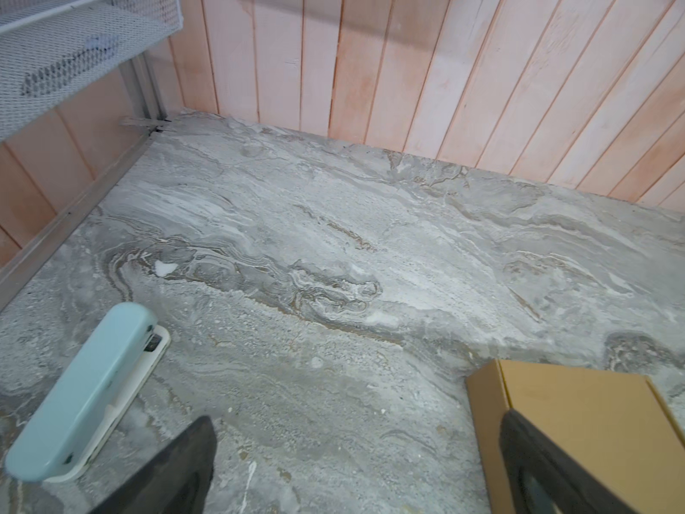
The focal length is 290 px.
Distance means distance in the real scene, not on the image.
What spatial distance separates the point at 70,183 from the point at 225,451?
1.240ft

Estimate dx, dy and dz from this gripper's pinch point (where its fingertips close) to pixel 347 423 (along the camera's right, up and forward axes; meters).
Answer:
(-0.001, -0.076, 0.140)

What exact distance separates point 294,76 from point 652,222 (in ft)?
2.205

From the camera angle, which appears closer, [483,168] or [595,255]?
[595,255]

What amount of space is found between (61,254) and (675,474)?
54.0cm

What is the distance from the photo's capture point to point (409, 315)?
30.5 cm

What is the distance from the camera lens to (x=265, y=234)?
1.141ft

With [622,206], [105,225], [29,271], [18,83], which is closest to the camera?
[18,83]

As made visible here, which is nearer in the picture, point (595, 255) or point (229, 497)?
point (229, 497)

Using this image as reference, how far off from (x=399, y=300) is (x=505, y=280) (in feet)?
0.501

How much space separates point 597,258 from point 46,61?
0.656 meters

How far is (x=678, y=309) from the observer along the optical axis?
370 millimetres

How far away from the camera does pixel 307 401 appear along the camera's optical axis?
241 millimetres

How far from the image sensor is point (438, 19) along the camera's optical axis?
1.274 ft

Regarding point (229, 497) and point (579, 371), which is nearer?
point (229, 497)

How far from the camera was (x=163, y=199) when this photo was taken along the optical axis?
0.359 metres

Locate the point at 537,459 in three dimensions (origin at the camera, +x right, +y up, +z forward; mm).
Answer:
(51, -49, 71)

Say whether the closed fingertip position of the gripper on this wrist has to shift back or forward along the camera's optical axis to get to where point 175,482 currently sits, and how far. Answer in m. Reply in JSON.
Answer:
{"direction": "back", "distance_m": 0.019}

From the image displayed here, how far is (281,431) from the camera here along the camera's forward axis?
0.225 metres

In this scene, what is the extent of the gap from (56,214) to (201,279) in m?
0.226

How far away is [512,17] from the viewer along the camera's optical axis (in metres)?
0.380

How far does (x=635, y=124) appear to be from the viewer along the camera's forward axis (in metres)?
0.454

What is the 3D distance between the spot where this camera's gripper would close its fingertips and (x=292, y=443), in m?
0.157

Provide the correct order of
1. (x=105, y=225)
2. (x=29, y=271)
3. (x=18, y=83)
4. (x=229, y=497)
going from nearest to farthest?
(x=229, y=497) → (x=18, y=83) → (x=29, y=271) → (x=105, y=225)

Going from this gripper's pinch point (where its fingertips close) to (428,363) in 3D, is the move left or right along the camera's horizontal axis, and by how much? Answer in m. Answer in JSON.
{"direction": "right", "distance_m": 0.079}

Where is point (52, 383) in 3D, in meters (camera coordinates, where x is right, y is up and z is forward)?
(-0.218, -0.089, 0.227)

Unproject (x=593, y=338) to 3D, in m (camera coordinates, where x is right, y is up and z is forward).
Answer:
(0.296, -0.090, 0.321)
